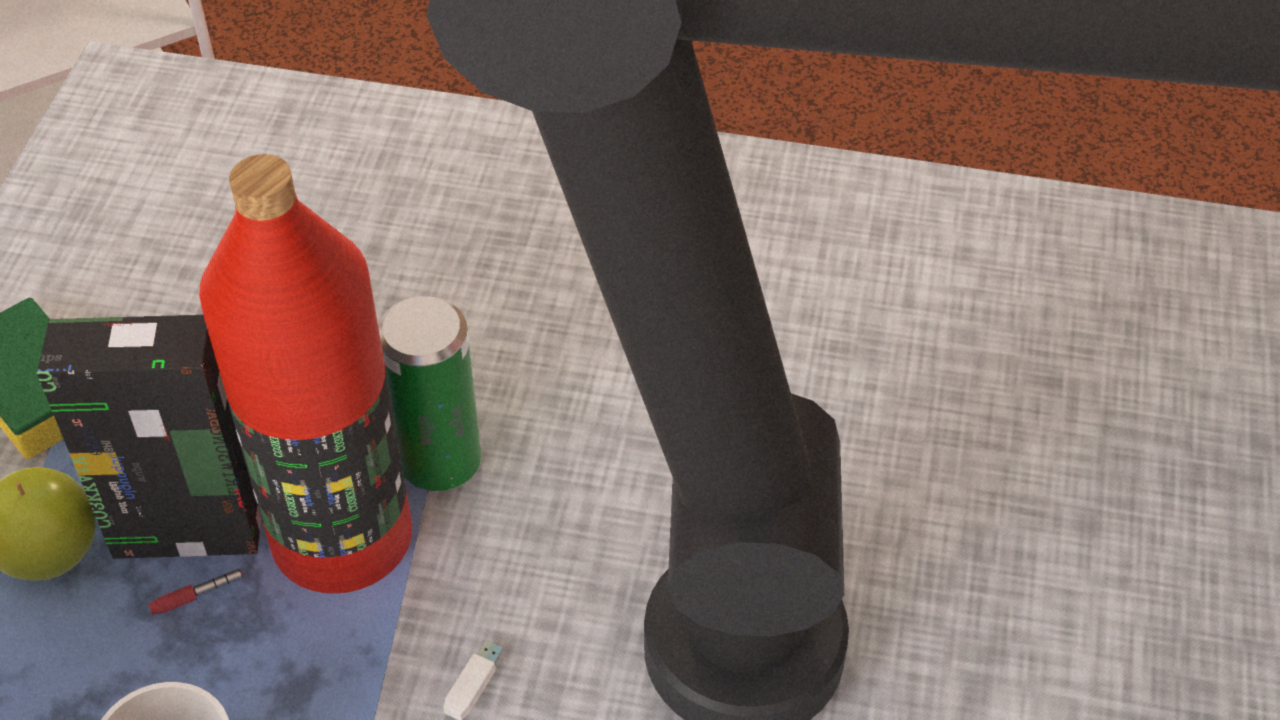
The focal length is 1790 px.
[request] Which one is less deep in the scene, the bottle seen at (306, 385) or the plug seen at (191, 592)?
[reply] the bottle
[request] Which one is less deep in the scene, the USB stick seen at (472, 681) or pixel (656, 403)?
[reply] pixel (656, 403)
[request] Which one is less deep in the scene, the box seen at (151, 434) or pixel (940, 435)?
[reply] the box seen at (151, 434)
